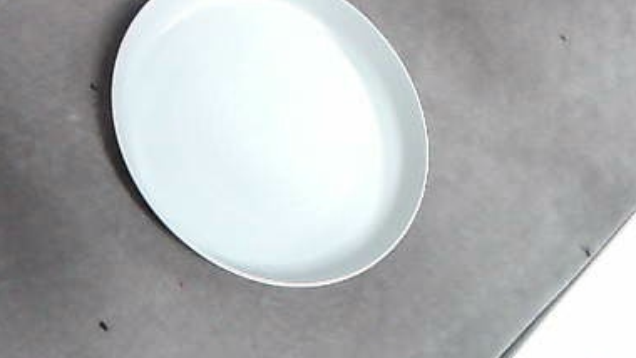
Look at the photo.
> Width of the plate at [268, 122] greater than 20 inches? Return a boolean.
False
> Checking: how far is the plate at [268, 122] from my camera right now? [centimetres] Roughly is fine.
42 centimetres
